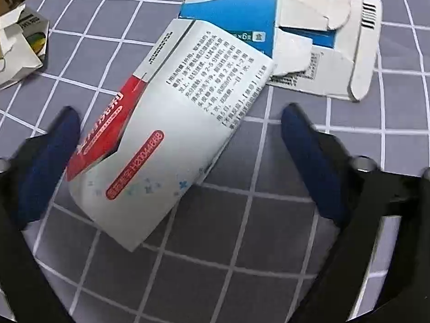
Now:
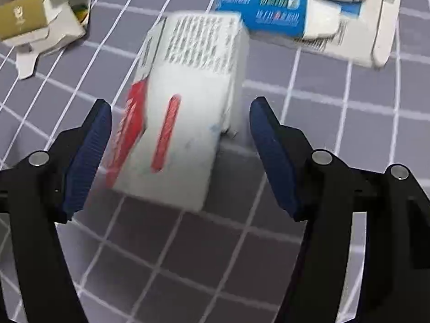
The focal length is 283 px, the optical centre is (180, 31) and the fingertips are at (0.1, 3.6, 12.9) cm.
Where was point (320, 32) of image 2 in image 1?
[291, 67]
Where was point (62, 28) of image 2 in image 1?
[18, 60]
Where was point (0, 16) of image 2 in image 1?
out of view
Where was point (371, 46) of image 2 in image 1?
[348, 78]
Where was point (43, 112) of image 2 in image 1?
[4, 147]
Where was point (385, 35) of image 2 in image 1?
[365, 63]
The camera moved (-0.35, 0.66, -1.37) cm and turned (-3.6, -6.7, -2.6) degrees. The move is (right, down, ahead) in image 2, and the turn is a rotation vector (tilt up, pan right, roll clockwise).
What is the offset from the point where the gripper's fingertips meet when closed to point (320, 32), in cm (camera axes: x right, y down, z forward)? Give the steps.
In image 1: (291, 67)
Lens distortion: too large to triangulate
Estimated depth ≈ 14.5 cm
Right of the camera ≈ 7.9 cm
Down from the camera ≈ 0.1 cm
From the fingertips = (right, down, depth) - fingertips = (7.9, 0.1, 14.5) - (0.1, 3.6, 12.9) = (7.8, -3.5, 1.6) cm
If I closed now, would that point be between the fingertips? no
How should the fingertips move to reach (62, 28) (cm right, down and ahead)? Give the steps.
In image 1: (18, 60)
Lens distortion: too large to triangulate
Estimated depth ≈ 19.7 cm
Right of the camera ≈ -8.8 cm
Down from the camera ≈ -0.2 cm
From the fingertips = (right, down, depth) - fingertips = (-8.8, -0.2, 19.7) - (0.1, 3.6, 12.9) = (-8.9, -3.8, 6.8) cm
If I closed now, would that point be between the fingertips? no
